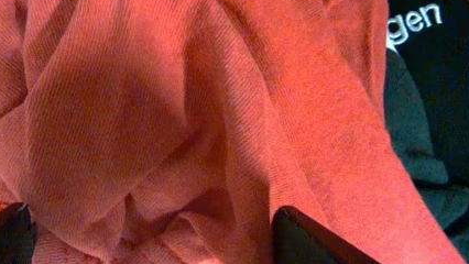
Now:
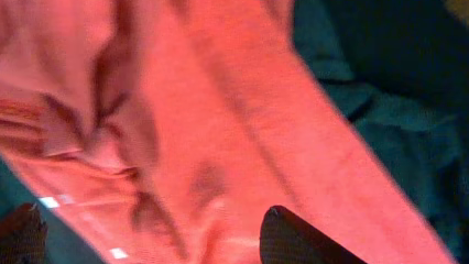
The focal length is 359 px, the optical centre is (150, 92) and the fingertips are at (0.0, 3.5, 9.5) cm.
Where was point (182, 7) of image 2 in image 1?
[270, 89]
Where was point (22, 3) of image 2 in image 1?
[45, 70]
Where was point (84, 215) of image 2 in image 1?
out of view
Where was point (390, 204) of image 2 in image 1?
out of view
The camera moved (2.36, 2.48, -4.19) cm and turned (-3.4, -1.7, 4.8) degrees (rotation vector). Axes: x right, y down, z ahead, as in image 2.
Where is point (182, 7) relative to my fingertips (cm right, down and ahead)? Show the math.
In image 1: (270, 89)
Lens distortion: small
Corrected for the turn = (270, 89) rotated by (3.4, 1.7, -4.8) degrees = (281, 57)
Shift in x = 281 − 182 = 99 px
Pixels from centre = 281 − 150 = 131 px
Depth = (focal length × move right − pixels from centre × move ahead) ÷ shift = (359 × 2.36 − 131 × (-4.19)) ÷ 99 = (847.24 − (-548.89)) ÷ 99 = 1396.13 ÷ 99 = 14.1 cm
Right of the camera = (x − centre x) × depth ÷ focal length = (182 − 150) × 14.1 ÷ 359 = 1.3 cm
Down from the camera = (y − centre y) × depth ÷ focal length = (7 − 92) × 14.1 ÷ 359 = -3.3 cm
From the fingertips = (right, down, depth) − fingertips = (1.3, -3.3, 14.1) − (0.0, 3.5, 9.5) = (1.3, -6.8, 4.6) cm
Is that point where the fingertips would close? no
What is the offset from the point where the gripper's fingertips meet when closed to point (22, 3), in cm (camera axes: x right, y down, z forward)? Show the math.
In image 1: (45, 70)
Lens distortion: small
Corrected for the turn = (45, 70) rotated by (3.4, 1.7, -4.8) degrees = (54, 57)
Shift in y = 57 − 3 = 54 px
Pixels from centre = 57 − 92 = -35 px
Depth = (focal length × move down − pixels from centre × move ahead) ÷ shift = (359 × 2.48 − (-35) × (-4.19)) ÷ 54 = (890.32 − 146.65) ÷ 54 = 743.67 ÷ 54 = 13.8 cm
Right of the camera = (x − centre x) × depth ÷ focal length = (22 − 150) × 13.8 ÷ 359 = -4.9 cm
Down from the camera = (y − centre y) × depth ÷ focal length = (3 − 92) × 13.8 ÷ 359 = -3.4 cm
From the fingertips = (right, down, depth) − fingertips = (-4.9, -3.4, 13.8) − (0.0, 3.5, 9.5) = (-4.9, -6.9, 4.3) cm
Is that point where the fingertips would close? no
